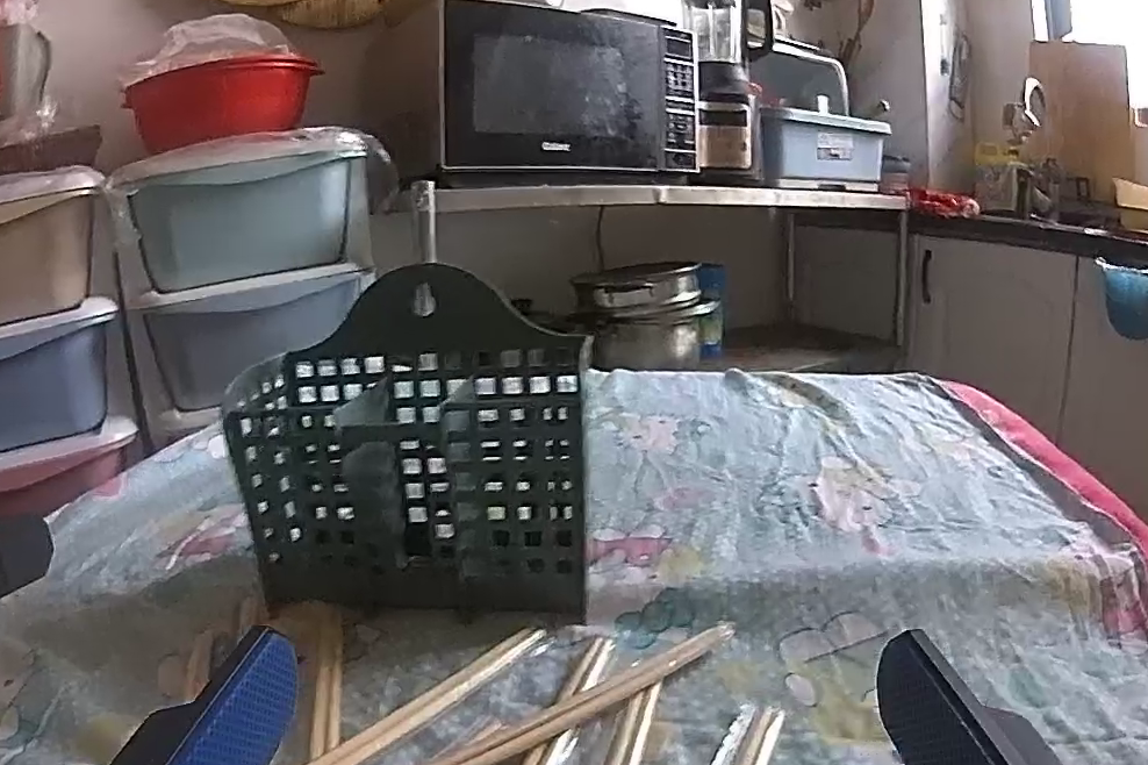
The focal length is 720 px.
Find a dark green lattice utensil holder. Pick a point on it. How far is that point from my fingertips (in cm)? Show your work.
Where the fingertips would meet: pixel (594, 637), depth ~ 12.9 cm
Dark green lattice utensil holder: pixel (421, 476), depth ~ 32.5 cm
Ahead = object depth - fingertip depth = 32.5 - 12.9 = 19.6 cm
Right of the fingertips ~ -7.8 cm
Down from the fingertips ~ -2.0 cm
Straight-line distance = sqrt(ahead**2 + right**2 + down**2) = sqrt(19.6**2 + (-7.8)**2 + (-2.0)**2) = 21.2 cm
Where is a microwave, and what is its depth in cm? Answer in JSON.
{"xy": [564, 81], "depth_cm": 97.4}
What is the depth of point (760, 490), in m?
0.47
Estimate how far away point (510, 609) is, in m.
0.34
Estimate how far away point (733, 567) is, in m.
0.36
